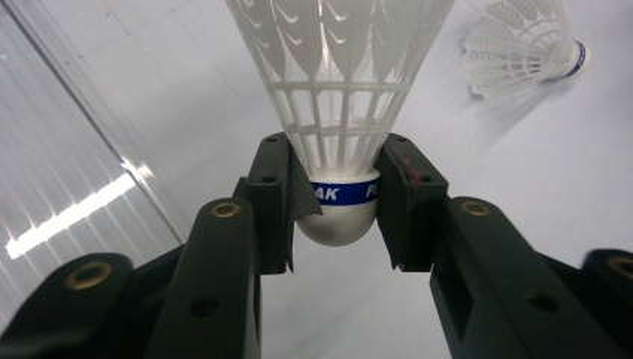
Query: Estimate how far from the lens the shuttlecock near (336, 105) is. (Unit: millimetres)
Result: 84 mm.
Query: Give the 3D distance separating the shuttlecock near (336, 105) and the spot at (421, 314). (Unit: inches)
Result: 5.9 in.
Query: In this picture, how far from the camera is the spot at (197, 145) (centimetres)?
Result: 18.6 cm.
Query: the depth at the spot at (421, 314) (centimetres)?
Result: 18.4 cm.
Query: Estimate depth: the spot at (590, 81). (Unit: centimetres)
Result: 23.8 cm.
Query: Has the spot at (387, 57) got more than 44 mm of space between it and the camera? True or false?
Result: True.
